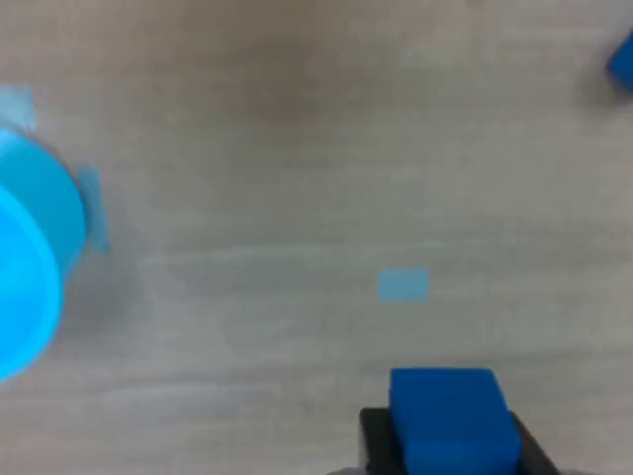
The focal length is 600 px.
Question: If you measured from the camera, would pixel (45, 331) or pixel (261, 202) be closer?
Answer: pixel (45, 331)

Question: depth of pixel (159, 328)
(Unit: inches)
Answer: 13.0

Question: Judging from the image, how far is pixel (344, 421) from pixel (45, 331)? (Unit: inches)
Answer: 7.5

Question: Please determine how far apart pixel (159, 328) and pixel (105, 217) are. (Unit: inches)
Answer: 2.7

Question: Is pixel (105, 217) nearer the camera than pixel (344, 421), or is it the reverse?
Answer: pixel (105, 217)

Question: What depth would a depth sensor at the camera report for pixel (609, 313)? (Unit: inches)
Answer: 13.8

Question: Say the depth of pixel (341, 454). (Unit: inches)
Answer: 14.8

